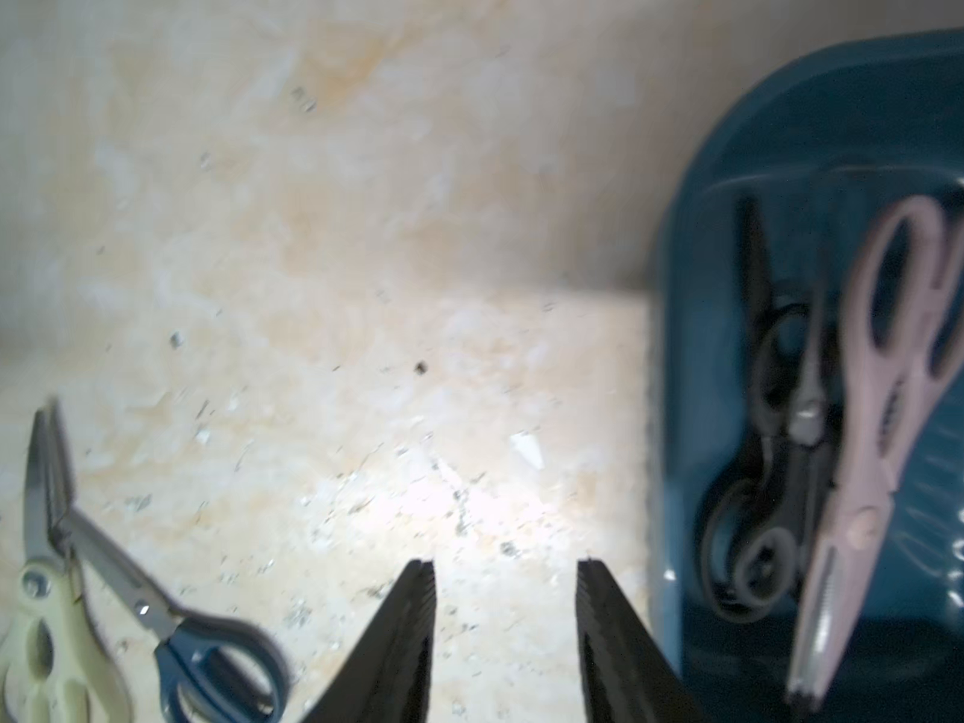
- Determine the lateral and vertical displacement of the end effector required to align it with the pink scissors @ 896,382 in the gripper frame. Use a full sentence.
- Lining up the fingers on the pink scissors @ 896,382 means moving them 15.2 centimetres to the right and 1.0 centimetres up.
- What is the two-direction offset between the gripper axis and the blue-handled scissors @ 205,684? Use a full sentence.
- Lining up the fingers on the blue-handled scissors @ 205,684 means moving them 15.3 centimetres to the left and 15.2 centimetres down.
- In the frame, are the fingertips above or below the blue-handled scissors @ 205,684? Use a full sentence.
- In the frame, the fingertips are above the blue-handled scissors @ 205,684.
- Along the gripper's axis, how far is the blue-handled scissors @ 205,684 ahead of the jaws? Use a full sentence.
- The blue-handled scissors @ 205,684 lie ahead of the gripper tips, along the gripper axis, by 5.4 centimetres.
